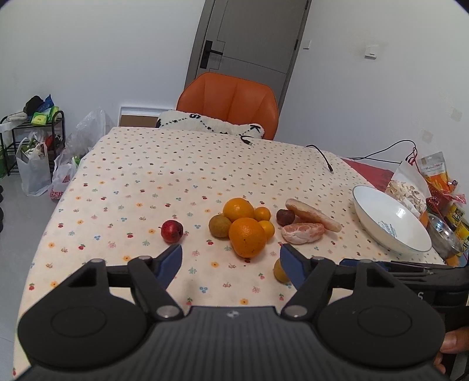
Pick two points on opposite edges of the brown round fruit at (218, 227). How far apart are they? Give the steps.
Physical size ≈ 2.8 cm
Edges: (216, 237), (222, 213)
Apparent size = √((222 − 216)² + (237 − 213)²) = 25 px
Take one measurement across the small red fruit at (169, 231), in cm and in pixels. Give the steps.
Physical size ≈ 2.4 cm
Edges: (160, 231), (183, 231)
Apparent size = 183 − 160 = 23 px
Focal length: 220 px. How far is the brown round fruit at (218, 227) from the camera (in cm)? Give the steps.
Depth = focal length × physical size / apparent size = 220 × 2.8 / 25 = 24.6 cm
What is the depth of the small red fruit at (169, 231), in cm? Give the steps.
Depth = focal length × physical size / apparent size = 220 × 2.4 / 23 = 23.0 cm
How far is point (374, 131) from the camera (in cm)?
98.8
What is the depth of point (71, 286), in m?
0.063
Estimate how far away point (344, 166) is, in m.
0.627
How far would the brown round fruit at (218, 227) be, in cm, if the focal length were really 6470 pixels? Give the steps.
Depth = focal length × physical size / apparent size = 6470 × 2.8 / 25 = 724.6 cm
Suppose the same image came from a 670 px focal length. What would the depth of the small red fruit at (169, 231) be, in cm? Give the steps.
Depth = focal length × physical size / apparent size = 670 × 2.4 / 23 = 69.9 cm
